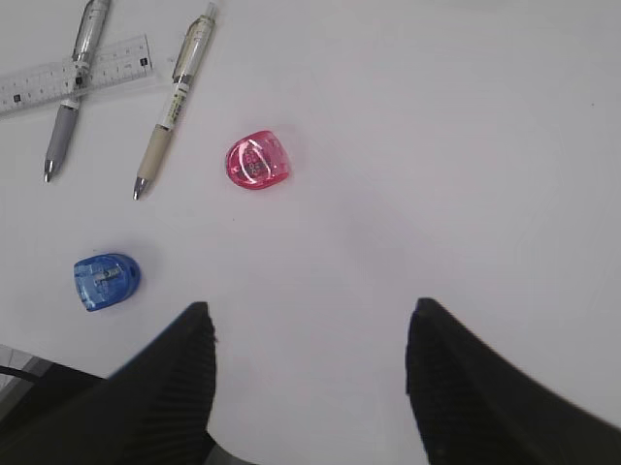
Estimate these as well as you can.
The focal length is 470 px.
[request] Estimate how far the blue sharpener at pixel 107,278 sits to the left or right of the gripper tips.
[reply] left by 13.4cm
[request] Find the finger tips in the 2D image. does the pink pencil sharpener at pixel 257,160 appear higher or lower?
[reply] higher
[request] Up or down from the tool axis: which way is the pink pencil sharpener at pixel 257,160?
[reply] down
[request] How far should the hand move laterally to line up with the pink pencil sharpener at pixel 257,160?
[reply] left by 3.0cm
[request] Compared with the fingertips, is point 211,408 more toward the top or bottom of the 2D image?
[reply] bottom
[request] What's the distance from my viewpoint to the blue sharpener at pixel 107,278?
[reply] approximately 32.8cm
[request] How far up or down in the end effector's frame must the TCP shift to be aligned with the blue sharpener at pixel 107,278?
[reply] down by 10.3cm
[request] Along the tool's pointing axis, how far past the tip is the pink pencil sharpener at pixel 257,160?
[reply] approximately 21.2cm
